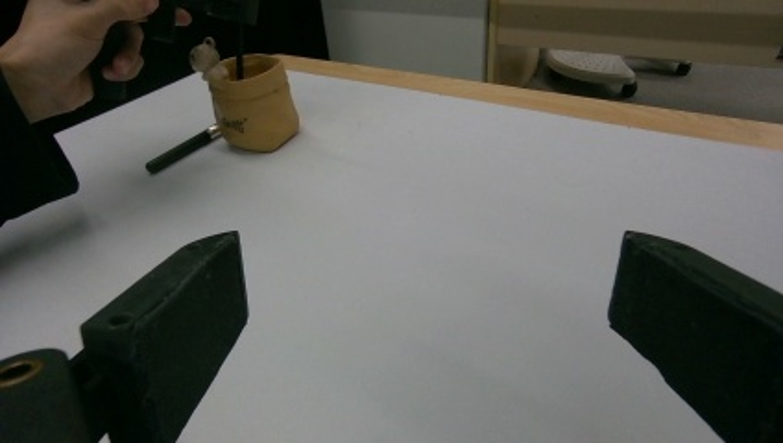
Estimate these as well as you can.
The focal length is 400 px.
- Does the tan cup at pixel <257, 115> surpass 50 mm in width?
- yes
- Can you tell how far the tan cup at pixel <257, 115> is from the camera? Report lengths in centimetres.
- 38.3 cm
